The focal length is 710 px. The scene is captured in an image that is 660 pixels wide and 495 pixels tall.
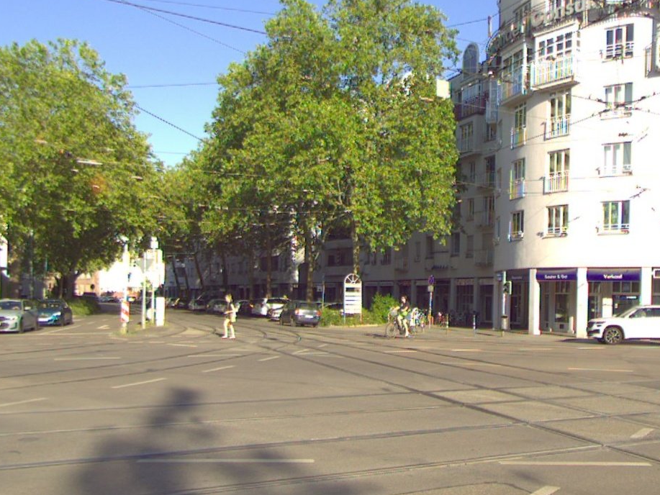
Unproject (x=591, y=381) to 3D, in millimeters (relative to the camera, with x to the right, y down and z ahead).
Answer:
(4654, 2287, 12284)

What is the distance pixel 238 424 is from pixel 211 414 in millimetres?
832

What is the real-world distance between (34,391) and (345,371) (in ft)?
17.9

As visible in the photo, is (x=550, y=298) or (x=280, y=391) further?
(x=550, y=298)

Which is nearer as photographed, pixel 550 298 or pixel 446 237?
pixel 550 298

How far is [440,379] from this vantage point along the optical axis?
12.5 meters

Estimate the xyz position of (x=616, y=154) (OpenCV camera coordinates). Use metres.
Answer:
(14.08, -4.38, 34.55)

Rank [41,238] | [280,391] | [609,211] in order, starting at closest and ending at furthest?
[280,391]
[609,211]
[41,238]

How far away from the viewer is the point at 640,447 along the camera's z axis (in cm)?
705

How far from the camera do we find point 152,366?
1361 centimetres

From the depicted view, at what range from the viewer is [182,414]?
8.67 metres

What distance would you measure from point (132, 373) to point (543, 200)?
2907 centimetres

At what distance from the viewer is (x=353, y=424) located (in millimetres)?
8001

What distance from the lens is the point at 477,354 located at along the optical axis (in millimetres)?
17643

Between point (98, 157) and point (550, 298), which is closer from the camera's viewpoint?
point (550, 298)

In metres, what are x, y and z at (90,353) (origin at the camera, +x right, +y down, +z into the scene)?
(-5.50, 2.36, 16.48)

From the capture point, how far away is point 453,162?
4738 centimetres

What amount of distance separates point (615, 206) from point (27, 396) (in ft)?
101

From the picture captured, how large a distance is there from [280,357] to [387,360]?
2404 mm

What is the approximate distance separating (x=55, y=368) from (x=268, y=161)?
3038 centimetres

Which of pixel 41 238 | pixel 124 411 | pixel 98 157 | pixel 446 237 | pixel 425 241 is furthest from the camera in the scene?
pixel 41 238

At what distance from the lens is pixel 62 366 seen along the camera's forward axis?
44.7ft

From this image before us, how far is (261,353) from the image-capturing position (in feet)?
55.5
